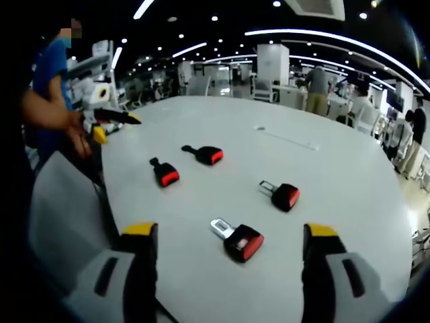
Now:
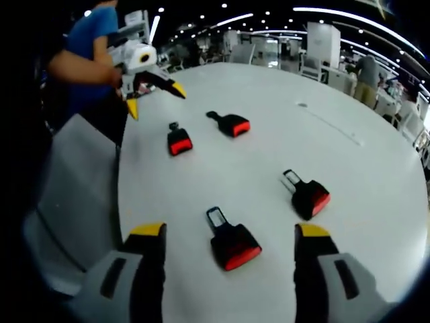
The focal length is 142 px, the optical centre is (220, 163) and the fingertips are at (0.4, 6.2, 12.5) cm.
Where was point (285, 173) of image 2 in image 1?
[260, 184]
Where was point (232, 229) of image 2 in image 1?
[238, 229]
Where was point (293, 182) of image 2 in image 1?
[269, 188]
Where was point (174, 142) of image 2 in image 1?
[163, 175]
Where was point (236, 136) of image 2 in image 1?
[214, 163]
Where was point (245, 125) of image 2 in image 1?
[219, 154]
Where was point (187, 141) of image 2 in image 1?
[175, 173]
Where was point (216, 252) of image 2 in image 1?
[228, 250]
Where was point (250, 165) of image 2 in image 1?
[232, 183]
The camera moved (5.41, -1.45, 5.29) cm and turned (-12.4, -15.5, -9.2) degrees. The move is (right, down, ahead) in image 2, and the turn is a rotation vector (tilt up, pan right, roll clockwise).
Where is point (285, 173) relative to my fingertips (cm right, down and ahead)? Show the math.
Same point in image 1: (260, 184)
Lens distortion: too large to triangulate
Estimated depth ≈ 21.6 cm
Right of the camera ≈ 10.7 cm
Down from the camera ≈ 1.6 cm
From the fingertips = (right, down, depth) - fingertips = (10.7, 1.6, 21.6) - (0.4, 6.2, 12.5) = (10.3, -4.6, 9.1) cm
Would closing now pinch that exact spot? no
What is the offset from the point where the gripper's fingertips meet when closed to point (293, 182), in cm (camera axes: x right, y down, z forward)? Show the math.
Same point in image 1: (269, 188)
Lens distortion: too large to triangulate
Estimated depth ≈ 20.5 cm
Right of the camera ≈ 11.7 cm
Down from the camera ≈ 2.9 cm
From the fingertips = (right, down, depth) - fingertips = (11.7, 2.9, 20.5) - (0.4, 6.2, 12.5) = (11.3, -3.3, 8.0) cm
Would closing now pinch that exact spot? no
